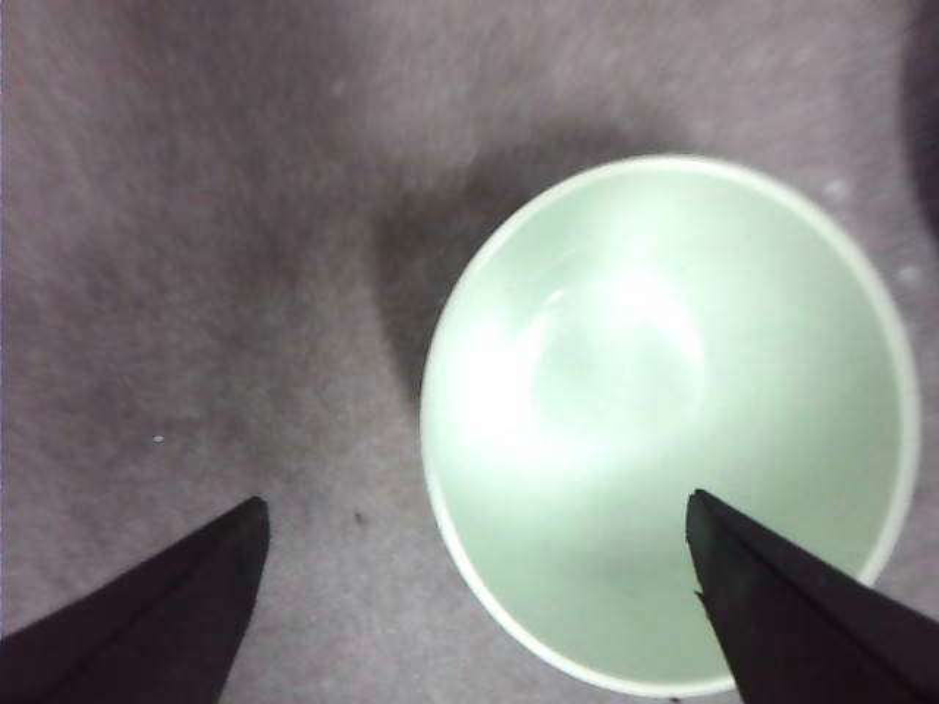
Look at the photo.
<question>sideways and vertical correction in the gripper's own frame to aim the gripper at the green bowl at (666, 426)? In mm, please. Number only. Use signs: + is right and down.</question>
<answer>[60, 28]</answer>
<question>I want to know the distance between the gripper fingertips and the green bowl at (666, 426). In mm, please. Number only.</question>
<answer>113</answer>
